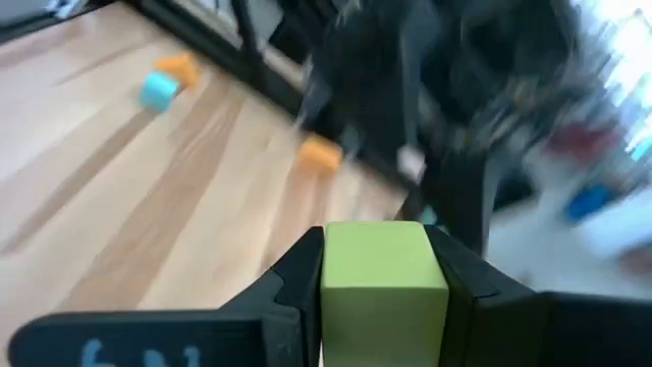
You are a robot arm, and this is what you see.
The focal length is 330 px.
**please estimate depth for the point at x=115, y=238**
28.2 centimetres

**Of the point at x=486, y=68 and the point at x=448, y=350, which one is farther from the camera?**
The point at x=486, y=68

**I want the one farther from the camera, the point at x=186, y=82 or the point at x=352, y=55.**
The point at x=186, y=82

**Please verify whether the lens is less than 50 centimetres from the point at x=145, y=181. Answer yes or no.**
Yes

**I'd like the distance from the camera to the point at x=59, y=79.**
33.5 centimetres

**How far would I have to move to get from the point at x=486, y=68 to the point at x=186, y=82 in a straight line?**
39.1 centimetres

